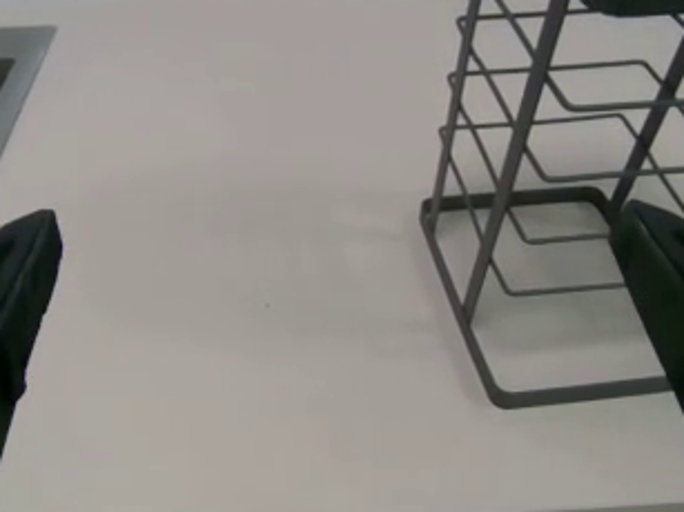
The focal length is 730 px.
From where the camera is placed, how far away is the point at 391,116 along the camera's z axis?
1.729 feet

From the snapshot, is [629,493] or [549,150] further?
[549,150]

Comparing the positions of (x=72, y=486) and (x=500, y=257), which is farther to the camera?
(x=500, y=257)

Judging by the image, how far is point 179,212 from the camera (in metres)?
0.436

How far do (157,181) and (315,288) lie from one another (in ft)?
0.463

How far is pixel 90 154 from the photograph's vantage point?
0.478 metres

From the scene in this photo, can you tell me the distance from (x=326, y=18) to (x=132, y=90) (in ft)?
0.642

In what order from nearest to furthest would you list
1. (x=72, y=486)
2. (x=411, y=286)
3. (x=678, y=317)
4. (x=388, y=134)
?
(x=678, y=317) → (x=72, y=486) → (x=411, y=286) → (x=388, y=134)

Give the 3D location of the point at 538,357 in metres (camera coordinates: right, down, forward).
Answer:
(0.095, 0.050, 0.361)

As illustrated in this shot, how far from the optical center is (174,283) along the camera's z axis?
390mm

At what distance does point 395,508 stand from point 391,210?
0.199 meters

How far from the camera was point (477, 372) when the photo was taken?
35.4cm

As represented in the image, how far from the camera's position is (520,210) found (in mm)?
446

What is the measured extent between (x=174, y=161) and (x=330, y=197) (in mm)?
110

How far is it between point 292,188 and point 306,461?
19.9cm

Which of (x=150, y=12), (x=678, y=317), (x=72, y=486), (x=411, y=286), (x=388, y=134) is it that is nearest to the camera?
(x=678, y=317)

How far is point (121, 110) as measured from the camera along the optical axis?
523mm

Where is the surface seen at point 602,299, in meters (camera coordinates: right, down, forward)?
(0.137, 0.024, 0.392)

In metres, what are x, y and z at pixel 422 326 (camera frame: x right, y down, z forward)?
(0.040, 0.037, 0.376)

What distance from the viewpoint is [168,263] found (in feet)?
1.318

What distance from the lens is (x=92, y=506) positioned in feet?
0.956

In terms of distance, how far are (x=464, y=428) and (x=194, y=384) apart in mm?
128

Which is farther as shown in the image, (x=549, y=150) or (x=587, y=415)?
(x=549, y=150)
